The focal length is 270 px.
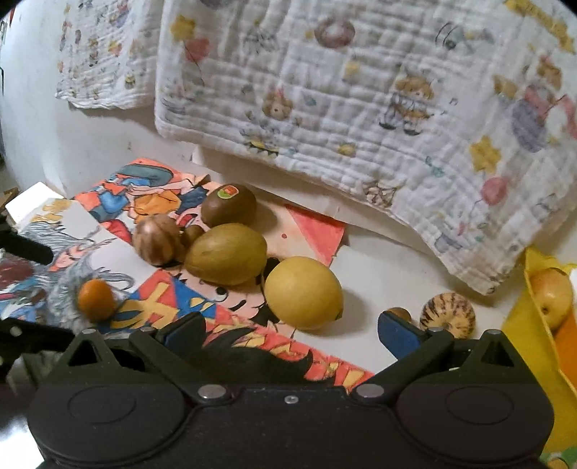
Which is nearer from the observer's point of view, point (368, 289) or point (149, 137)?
point (368, 289)

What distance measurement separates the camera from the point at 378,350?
20.9cm

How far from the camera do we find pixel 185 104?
0.750 feet

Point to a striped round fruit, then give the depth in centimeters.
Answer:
(156, 238), 22.3 centimeters

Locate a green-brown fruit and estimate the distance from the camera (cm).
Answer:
(226, 253), 21.3 cm

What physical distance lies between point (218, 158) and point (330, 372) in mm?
262

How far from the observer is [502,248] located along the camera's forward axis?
0.19 metres

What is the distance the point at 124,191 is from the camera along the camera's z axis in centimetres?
32.3

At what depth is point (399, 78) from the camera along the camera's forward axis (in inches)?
7.03

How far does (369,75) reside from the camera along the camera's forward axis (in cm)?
18.8

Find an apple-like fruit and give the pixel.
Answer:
(552,296)

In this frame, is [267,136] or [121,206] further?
[121,206]

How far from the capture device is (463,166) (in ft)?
0.60

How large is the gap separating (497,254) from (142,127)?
0.51 m

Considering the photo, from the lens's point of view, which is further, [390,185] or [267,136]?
[267,136]

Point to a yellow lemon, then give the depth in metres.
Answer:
[304, 293], 0.194 metres

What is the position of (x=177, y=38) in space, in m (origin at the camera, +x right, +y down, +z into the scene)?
(-0.113, -0.206, 0.187)

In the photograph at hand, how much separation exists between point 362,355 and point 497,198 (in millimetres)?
174

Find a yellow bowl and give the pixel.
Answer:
[534, 325]

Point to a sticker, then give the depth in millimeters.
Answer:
[228,192], 275 millimeters

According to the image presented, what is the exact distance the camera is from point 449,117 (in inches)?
6.80

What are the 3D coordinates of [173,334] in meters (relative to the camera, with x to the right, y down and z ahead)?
(-0.045, 0.033, 0.092)

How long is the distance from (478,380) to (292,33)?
0.891ft
